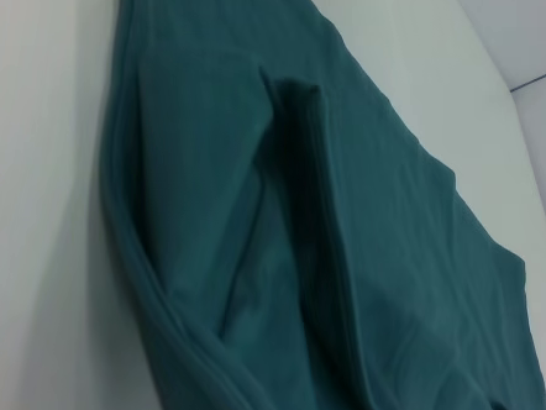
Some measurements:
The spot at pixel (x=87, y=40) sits 26.6cm from the camera.
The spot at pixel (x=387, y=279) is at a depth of 43.4cm.
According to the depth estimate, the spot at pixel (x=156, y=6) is 30.7cm from the camera.
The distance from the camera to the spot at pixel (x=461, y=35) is 98.3cm.
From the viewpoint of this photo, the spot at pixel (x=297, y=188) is 29.8cm away.
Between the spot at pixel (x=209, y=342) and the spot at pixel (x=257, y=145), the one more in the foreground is the spot at pixel (x=209, y=342).
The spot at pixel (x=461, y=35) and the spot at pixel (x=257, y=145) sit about 77.7cm from each other.
